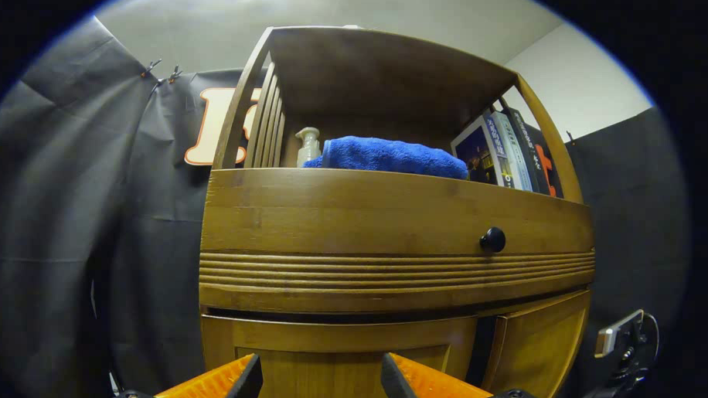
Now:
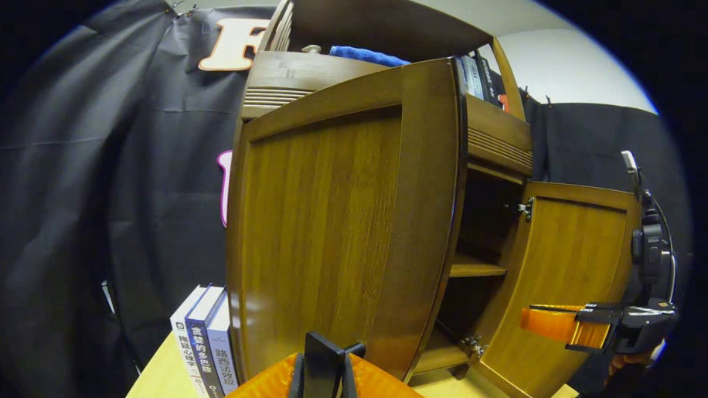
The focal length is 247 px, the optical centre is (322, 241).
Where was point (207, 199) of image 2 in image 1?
hidden
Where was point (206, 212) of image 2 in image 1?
hidden
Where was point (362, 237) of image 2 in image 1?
out of view
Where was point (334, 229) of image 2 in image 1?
out of view
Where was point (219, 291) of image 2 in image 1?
out of view
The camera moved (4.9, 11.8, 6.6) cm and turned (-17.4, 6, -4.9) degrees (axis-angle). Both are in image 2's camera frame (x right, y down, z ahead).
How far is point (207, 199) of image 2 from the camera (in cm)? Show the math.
Match in image 1: hidden, so can't triangulate
Estimated depth ≈ 62.7 cm
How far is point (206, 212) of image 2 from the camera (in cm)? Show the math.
Match in image 1: hidden, so can't triangulate
Estimated depth ≈ 63.5 cm
